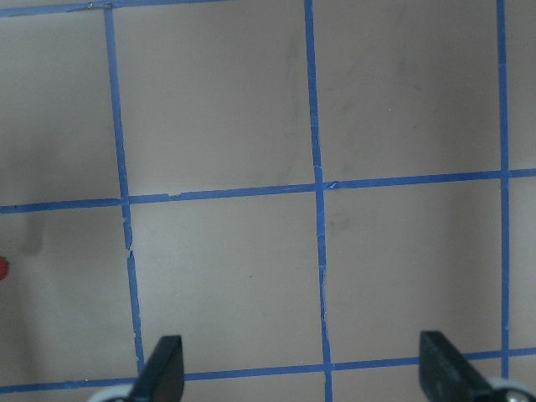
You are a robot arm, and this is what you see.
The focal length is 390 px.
* **fingertips to the strawberry along approach axis (cm):** 21.1
* **the strawberry left/right of gripper:** left
